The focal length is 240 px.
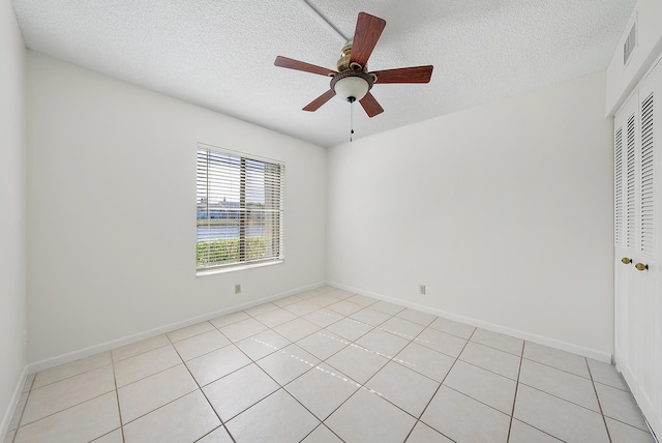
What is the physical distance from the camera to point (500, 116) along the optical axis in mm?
2688

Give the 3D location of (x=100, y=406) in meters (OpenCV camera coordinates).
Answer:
(-1.57, 1.26, 1.63)

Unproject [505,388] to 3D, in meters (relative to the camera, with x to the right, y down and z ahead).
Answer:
(1.32, 1.26, 1.81)

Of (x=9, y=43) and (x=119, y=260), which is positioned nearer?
(x=9, y=43)

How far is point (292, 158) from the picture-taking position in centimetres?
400

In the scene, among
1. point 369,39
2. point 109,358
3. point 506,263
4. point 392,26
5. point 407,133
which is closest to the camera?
point 369,39

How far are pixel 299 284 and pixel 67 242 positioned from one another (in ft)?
9.34

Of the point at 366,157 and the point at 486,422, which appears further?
the point at 366,157

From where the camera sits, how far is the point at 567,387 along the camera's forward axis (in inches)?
71.6

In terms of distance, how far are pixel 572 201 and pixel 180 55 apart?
380 centimetres

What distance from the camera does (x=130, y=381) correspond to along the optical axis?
6.16 feet

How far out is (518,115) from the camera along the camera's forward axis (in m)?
2.57

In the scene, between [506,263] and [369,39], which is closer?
[369,39]

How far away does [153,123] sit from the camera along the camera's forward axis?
8.47 feet

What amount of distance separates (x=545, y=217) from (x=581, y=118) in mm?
966

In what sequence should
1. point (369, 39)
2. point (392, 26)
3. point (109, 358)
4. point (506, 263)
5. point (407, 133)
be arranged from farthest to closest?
point (407, 133) > point (506, 263) > point (109, 358) > point (392, 26) > point (369, 39)

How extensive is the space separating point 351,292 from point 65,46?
423 centimetres

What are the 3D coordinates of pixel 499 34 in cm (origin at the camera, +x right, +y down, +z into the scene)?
(124, -137, 176)

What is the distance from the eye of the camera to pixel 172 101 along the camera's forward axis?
2.72 m

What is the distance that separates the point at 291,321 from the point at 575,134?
3577 millimetres

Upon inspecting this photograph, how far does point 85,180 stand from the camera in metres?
2.18

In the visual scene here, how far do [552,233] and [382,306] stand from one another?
2.14m

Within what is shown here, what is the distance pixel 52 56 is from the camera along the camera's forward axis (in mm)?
2045
